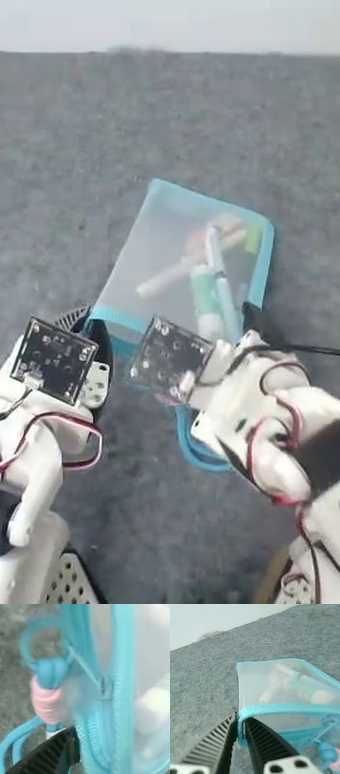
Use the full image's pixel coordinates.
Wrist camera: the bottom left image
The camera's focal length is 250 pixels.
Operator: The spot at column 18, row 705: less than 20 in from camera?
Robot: yes
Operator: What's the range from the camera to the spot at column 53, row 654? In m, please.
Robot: approximately 0.197 m
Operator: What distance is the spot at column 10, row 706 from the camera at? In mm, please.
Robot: approximately 184 mm
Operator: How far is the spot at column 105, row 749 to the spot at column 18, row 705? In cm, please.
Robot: approximately 8.5 cm
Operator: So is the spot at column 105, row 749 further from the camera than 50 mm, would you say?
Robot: yes
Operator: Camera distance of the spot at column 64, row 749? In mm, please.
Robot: approximately 111 mm
